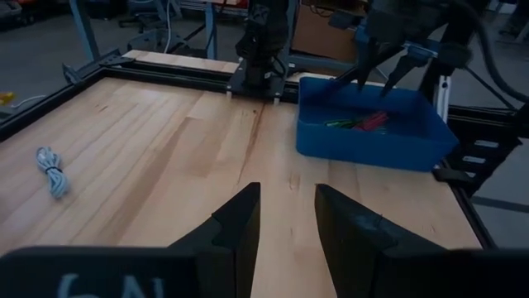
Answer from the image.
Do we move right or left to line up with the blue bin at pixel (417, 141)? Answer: I'd say right.
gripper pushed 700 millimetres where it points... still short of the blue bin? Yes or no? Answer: No
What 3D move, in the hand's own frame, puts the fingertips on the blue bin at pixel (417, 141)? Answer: It's 223 millimetres right, 70 millimetres down and 298 millimetres forward.
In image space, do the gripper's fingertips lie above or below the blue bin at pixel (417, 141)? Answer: In the photo, the gripper's fingertips are below the blue bin at pixel (417, 141).
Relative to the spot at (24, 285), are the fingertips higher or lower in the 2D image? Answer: In the 2D image, the fingertips appear higher than the spot at (24, 285).
